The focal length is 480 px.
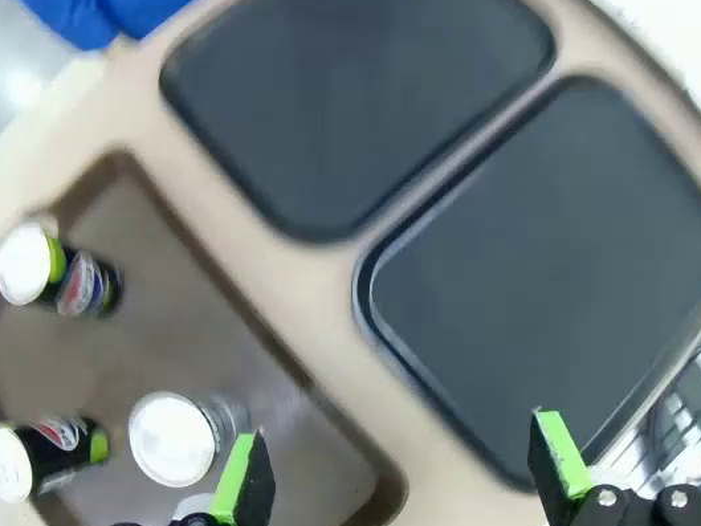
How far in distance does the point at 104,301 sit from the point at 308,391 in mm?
180

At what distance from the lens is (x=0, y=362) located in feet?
1.226

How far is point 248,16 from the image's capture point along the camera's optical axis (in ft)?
1.397

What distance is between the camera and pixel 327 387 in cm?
36.9

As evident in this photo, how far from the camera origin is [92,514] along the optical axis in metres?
0.347

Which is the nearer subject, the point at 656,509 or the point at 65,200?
the point at 656,509

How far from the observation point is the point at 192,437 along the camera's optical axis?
9.70 inches

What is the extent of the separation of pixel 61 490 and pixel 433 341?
365mm

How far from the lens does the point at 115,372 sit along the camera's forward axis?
1.216 feet

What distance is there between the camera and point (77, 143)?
16.26 inches

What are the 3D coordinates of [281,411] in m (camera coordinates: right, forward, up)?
(-0.055, 0.364, -0.116)

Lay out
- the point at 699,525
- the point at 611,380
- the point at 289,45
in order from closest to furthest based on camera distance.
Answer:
the point at 699,525 < the point at 611,380 < the point at 289,45

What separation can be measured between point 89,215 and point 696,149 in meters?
0.599

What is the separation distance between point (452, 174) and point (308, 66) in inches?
6.44

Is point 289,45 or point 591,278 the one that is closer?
point 591,278

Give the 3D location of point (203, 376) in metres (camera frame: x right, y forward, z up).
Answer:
(-0.120, 0.369, -0.091)

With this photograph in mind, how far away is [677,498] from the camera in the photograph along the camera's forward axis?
8.0 cm

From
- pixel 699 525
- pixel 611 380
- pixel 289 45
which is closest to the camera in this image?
pixel 699 525

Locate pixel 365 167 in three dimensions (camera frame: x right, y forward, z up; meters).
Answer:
(0.012, 0.397, 0.080)

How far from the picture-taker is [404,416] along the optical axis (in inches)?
14.31

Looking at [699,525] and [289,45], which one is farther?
[289,45]

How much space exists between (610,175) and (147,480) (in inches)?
19.28

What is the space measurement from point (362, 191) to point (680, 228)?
0.305 m
